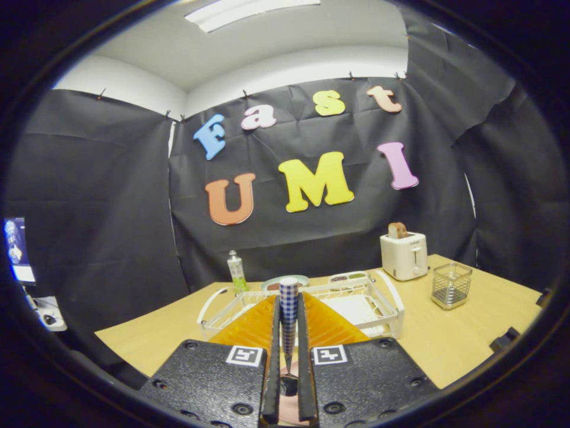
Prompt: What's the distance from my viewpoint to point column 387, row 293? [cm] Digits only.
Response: 46.7

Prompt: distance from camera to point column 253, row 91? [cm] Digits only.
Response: 112.1

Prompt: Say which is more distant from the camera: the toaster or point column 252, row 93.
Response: point column 252, row 93

